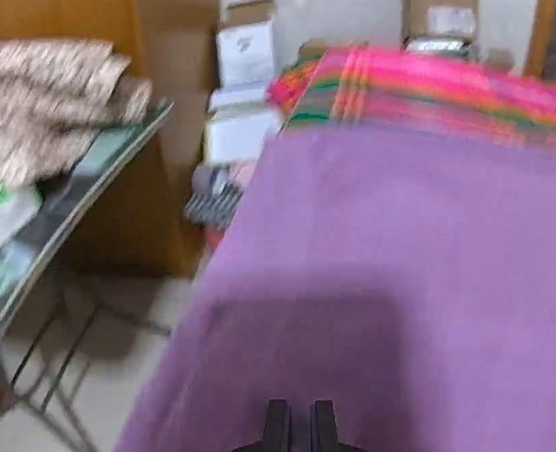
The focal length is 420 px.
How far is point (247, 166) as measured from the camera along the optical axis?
112.4 cm

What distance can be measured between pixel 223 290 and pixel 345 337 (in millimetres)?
57

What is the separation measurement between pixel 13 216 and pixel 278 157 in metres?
0.382

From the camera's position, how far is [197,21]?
102.3 cm

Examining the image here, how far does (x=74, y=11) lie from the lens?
0.685 metres

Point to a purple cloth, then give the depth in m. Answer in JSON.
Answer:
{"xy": [477, 312], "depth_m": 0.150}

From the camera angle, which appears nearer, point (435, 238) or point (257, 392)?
point (257, 392)

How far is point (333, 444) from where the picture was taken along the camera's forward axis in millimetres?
86

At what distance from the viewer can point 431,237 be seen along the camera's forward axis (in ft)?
0.613

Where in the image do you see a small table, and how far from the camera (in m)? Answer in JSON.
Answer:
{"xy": [91, 191], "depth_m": 0.514}

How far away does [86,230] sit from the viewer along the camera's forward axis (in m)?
1.074

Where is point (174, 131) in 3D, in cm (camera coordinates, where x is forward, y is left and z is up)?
(96.7, 24.8, 23.2)

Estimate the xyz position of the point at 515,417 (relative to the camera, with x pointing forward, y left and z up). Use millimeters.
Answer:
(113, -80, -62)

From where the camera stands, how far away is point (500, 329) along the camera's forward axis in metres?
0.142

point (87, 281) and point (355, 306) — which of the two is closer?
point (355, 306)

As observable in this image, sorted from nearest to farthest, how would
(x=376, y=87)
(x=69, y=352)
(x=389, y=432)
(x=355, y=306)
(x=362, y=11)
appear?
(x=389, y=432) → (x=355, y=306) → (x=376, y=87) → (x=69, y=352) → (x=362, y=11)

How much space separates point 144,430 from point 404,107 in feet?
1.076

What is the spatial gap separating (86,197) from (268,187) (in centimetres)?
36.7

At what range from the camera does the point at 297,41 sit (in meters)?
1.220
